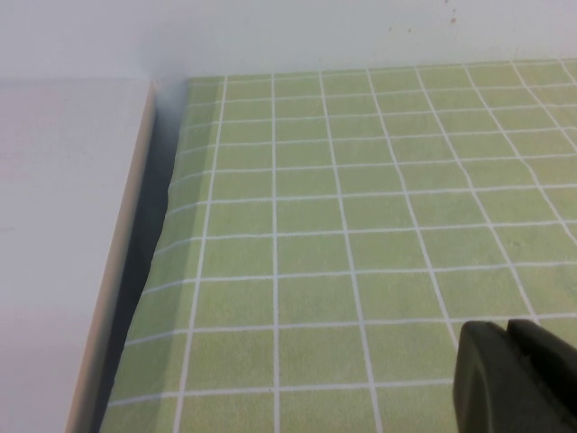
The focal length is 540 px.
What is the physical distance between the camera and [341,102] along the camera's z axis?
527 mm

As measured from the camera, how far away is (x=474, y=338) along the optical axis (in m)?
0.102

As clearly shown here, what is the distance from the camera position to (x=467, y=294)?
32.9cm

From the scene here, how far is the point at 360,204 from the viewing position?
401 millimetres

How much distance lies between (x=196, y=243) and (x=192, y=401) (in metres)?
0.124

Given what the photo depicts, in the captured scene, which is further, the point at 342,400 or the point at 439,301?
the point at 439,301

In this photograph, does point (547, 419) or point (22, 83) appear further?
point (22, 83)

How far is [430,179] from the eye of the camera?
0.423 metres

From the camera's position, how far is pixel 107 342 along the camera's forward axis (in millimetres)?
337

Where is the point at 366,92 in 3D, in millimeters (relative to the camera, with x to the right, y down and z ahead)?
(81, -131, 542)

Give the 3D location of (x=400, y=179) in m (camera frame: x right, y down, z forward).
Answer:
(0.090, -0.034, 0.424)

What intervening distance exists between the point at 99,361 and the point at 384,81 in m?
0.389

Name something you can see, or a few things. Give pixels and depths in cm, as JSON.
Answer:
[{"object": "white board", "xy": [64, 244], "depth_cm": 38.2}]

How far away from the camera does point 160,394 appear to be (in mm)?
284

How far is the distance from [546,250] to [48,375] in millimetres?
311

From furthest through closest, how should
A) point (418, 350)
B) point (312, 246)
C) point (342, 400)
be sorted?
point (312, 246) → point (418, 350) → point (342, 400)

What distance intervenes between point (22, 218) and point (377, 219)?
0.261 meters

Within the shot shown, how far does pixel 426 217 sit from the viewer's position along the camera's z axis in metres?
0.386
